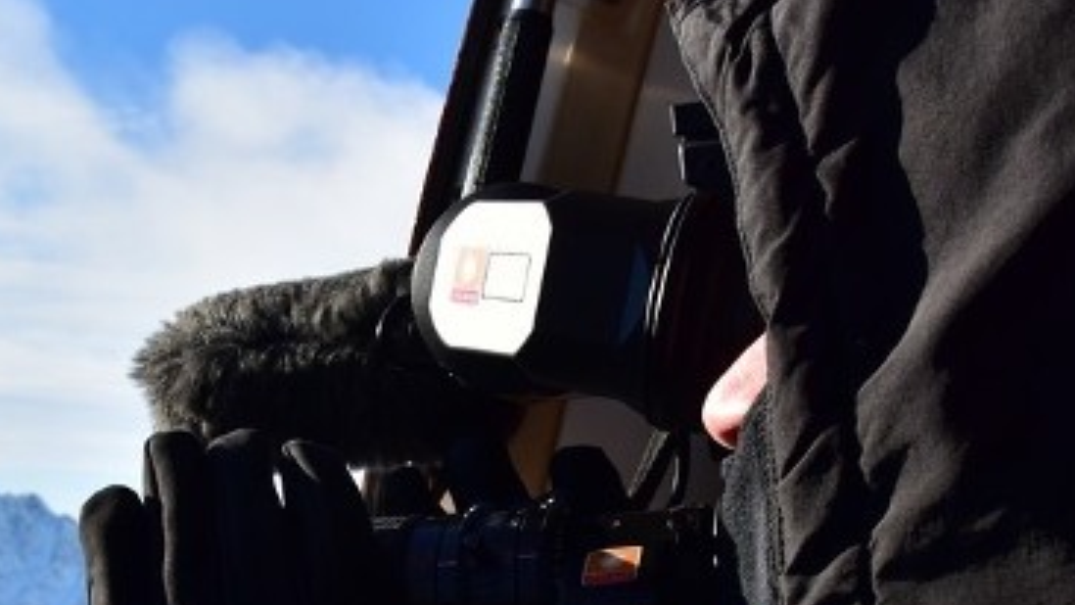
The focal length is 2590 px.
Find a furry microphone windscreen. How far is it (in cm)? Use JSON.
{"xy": [312, 371], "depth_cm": 104.7}
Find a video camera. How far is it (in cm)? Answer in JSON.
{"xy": [600, 345], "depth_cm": 89.9}
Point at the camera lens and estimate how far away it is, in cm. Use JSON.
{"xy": [547, 603], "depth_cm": 88.6}
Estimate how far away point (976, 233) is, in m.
0.641
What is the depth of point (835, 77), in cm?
67.0
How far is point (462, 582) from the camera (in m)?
0.897
